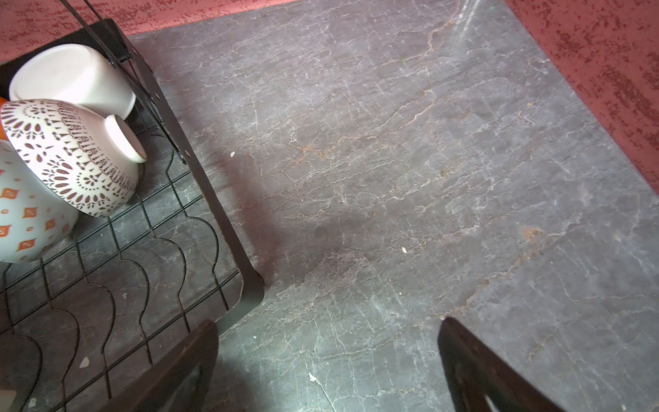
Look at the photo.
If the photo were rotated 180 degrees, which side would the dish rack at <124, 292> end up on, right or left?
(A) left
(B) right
(B) right
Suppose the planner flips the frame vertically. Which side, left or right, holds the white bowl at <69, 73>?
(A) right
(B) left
(B) left
